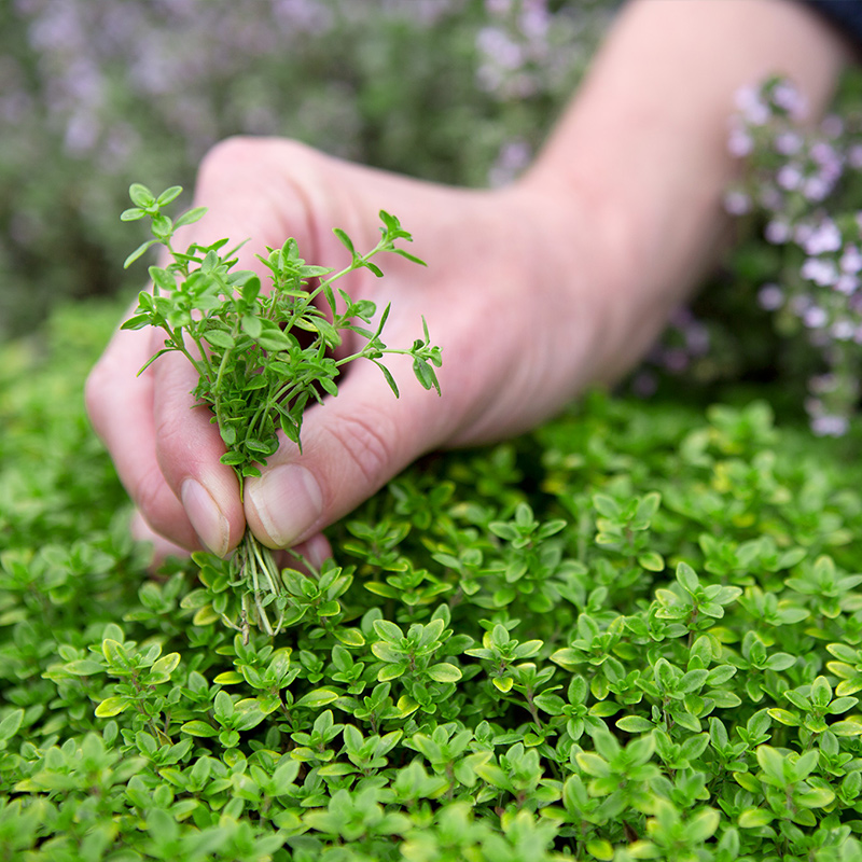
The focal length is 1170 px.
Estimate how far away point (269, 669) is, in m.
0.239
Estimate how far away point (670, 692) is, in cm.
23.3
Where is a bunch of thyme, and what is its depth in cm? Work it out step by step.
Location: (260, 355)
Edge pixels: (179, 186), (279, 629)
Span in pixels = √((279 − 179)² + (629 − 186)²) = 454 px
Actual span ≈ 9.2 cm
Depth = focal length × actual span ÷ span in pixels = 1170 × 9.2 ÷ 454 = 23.7 cm
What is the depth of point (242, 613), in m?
0.251
